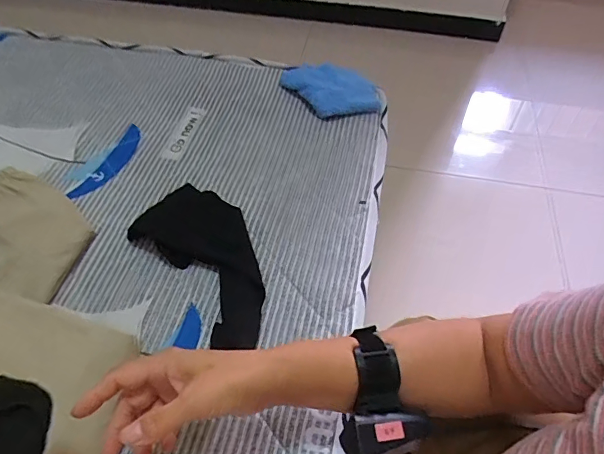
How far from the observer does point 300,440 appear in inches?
16.72

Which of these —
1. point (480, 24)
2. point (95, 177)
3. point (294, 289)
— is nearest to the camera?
point (294, 289)

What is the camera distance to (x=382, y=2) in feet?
6.158

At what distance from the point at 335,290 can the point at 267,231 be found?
0.394 feet

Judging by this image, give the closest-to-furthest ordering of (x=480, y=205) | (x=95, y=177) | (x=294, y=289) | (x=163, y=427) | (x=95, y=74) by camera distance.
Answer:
(x=163, y=427), (x=294, y=289), (x=95, y=177), (x=95, y=74), (x=480, y=205)

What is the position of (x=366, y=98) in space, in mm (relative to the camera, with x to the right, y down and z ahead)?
(109, -217, 750)

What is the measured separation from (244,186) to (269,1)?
174.0cm

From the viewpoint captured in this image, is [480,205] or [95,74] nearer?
[95,74]

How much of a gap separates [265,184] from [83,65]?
1.514ft

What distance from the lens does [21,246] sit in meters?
0.554

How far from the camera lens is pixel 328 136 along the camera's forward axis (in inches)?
27.54

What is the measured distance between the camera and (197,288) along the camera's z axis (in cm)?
53.0

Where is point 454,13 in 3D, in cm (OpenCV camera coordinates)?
(63.8, -89.5, 185.9)

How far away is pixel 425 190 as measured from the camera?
4.635 feet

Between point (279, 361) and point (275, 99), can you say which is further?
point (275, 99)

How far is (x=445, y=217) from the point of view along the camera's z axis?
1484 millimetres

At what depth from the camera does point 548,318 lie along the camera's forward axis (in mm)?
330

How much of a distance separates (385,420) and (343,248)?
0.828ft

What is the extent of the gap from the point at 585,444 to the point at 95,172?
2.132ft

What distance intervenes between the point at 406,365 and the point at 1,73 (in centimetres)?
87.0

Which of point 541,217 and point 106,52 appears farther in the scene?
point 541,217

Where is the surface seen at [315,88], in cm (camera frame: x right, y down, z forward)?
(2.4, -23.8, 76.3)

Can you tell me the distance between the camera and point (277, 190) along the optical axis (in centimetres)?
62.4
